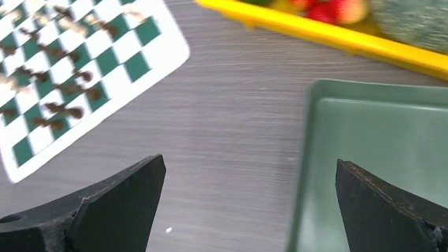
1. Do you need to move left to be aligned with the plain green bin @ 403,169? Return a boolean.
false
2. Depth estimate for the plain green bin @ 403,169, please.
roughly 31.7 cm
